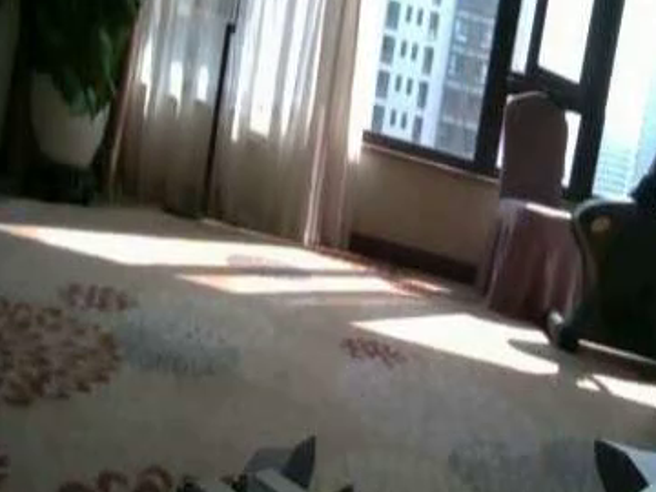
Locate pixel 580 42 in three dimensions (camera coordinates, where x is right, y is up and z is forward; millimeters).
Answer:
(1495, 908, 3332)

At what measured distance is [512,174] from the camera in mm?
3183

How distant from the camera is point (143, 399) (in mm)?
1312

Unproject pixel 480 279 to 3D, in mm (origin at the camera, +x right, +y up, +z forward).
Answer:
(832, -135, 3136)

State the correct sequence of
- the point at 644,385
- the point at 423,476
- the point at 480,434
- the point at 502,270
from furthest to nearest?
the point at 502,270, the point at 644,385, the point at 480,434, the point at 423,476

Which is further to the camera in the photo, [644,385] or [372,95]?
[372,95]

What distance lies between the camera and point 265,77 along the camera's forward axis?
3.410 metres

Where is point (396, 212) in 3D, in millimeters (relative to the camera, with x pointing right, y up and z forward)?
(408, 148, 3419)

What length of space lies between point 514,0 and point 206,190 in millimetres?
1954

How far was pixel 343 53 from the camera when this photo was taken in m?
3.325

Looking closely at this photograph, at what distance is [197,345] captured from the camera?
166.1 cm

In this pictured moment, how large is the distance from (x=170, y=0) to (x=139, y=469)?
276.1cm

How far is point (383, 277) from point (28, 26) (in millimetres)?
1810

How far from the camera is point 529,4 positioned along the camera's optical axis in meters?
3.326

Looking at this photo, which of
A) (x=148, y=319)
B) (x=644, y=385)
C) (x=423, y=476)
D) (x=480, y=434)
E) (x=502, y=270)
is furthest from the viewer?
(x=502, y=270)

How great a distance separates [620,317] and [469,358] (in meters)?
0.910

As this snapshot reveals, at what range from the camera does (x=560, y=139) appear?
3.169 meters

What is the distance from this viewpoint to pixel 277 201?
3.414 m

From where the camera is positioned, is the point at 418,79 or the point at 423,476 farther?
the point at 418,79

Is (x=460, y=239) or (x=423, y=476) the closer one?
(x=423, y=476)

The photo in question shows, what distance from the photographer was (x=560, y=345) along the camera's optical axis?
7.871 feet

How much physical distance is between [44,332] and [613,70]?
309.8cm

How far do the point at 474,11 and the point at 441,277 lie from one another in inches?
47.26
